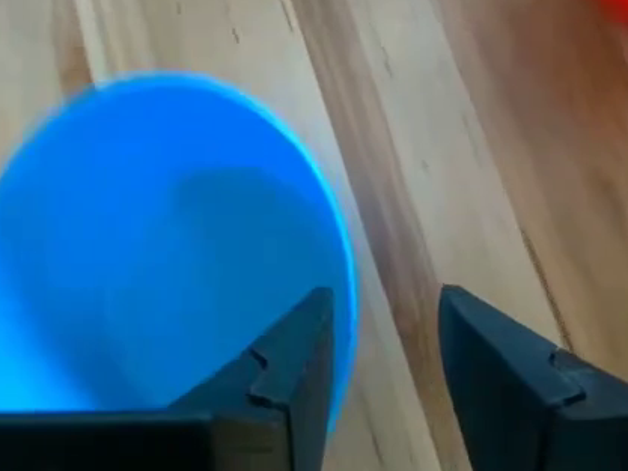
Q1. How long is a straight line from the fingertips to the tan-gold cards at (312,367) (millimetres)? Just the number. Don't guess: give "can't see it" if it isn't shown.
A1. can't see it

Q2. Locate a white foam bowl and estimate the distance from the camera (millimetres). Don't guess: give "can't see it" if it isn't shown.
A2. can't see it

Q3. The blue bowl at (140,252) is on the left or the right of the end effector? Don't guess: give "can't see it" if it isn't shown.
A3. left

